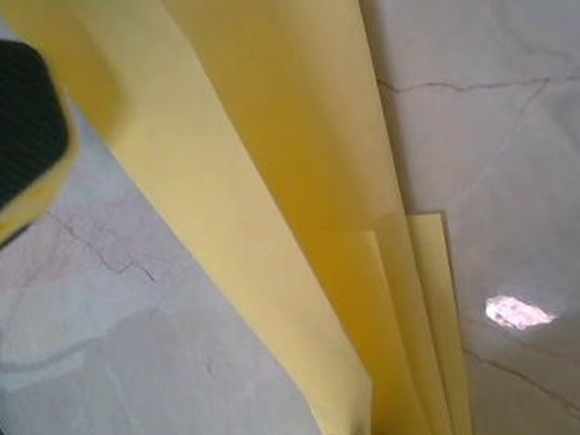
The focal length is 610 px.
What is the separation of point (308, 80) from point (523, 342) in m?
0.043

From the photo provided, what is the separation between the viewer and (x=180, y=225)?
119mm

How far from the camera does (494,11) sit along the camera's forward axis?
65 millimetres

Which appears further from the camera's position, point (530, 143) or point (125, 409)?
point (125, 409)

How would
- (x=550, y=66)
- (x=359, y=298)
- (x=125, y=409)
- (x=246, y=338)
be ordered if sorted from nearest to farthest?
(x=550, y=66) < (x=359, y=298) < (x=246, y=338) < (x=125, y=409)

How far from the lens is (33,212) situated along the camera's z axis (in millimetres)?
107

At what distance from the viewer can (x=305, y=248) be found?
88mm

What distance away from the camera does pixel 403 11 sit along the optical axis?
0.075 meters

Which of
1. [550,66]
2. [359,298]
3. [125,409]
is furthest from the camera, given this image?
[125,409]

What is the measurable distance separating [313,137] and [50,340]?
0.179m

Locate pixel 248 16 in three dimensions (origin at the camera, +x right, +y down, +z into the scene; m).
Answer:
(-0.005, -0.027, 0.085)

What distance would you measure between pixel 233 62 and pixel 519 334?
0.054 m

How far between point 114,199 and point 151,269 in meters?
0.022

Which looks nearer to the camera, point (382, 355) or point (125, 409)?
point (382, 355)

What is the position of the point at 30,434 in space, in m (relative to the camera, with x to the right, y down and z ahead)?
(-0.118, 0.099, 0.283)

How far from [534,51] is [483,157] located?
1.3 centimetres

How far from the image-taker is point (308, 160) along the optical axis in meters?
0.084

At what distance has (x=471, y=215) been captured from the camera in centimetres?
7.2

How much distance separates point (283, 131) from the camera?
0.085 meters

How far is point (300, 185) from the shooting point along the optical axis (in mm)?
86

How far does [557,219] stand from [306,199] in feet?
0.114

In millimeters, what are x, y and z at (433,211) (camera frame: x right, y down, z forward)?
(19, -1, 77)
